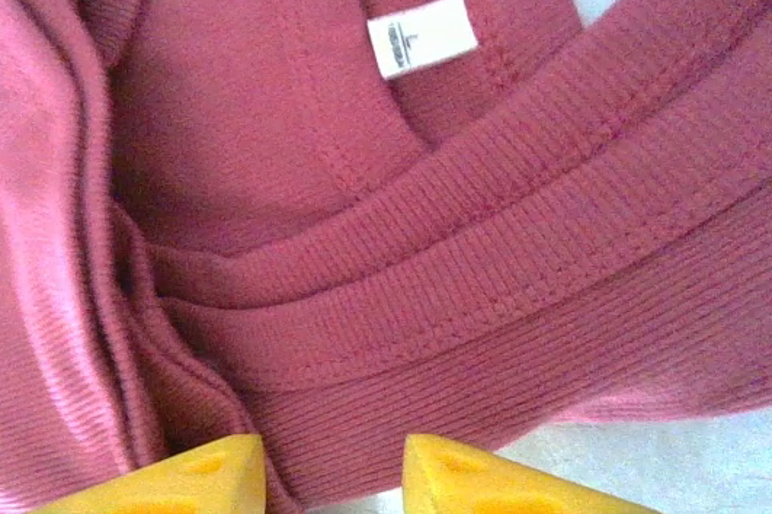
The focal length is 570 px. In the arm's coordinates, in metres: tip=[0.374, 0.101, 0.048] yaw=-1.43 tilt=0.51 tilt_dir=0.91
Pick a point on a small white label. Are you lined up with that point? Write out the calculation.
Small white label: at (422, 42)
Where the gripper would land: (376, 410)
Offset right in the image ~ 0.007 m
Offset up in the image ~ 0.074 m
Image right, in the arm's axes = (cos(yaw), sin(yaw)) = (cos(-1.43), sin(-1.43)) = (0.140, -0.990)
Image up, in the arm's axes = (-sin(yaw), cos(yaw)) = (0.990, 0.140)
Move = offset right * image right + offset up * image up = 0.007 * (0.140, -0.990) + 0.074 * (0.990, 0.140) = (0.074, 0.003) m
Target = tip + move = (0.374, 0.101) + (0.074, 0.003) = (0.448, 0.104) m
Distance to move = sqrt(0.074**2 + 0.003**2) = 0.074 m
Lined up (within 0.02 m)? 0.074 >= 0.02, so no
